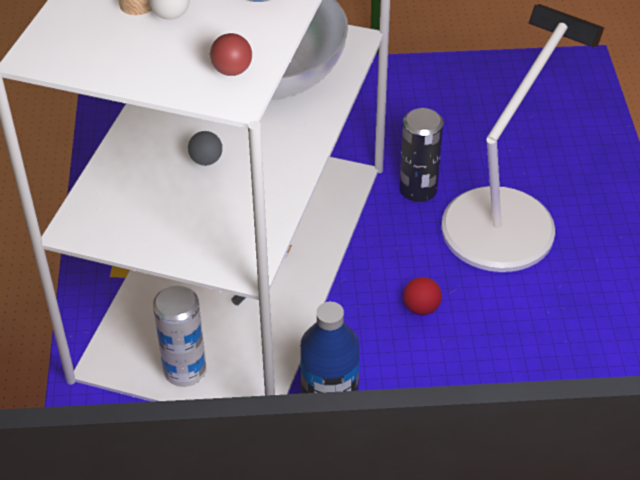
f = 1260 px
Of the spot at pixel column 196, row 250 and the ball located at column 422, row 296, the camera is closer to the spot at pixel column 196, row 250.
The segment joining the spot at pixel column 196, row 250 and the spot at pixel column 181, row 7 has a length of 1 foot.
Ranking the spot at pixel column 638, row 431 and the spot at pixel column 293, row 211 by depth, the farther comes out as the spot at pixel column 293, row 211.
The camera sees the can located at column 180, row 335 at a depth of 5 feet.
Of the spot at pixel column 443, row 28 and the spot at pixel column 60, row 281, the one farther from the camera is the spot at pixel column 443, row 28.
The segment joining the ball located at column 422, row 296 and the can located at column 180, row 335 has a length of 1 foot.
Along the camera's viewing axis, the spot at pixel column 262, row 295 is 4 feet out.
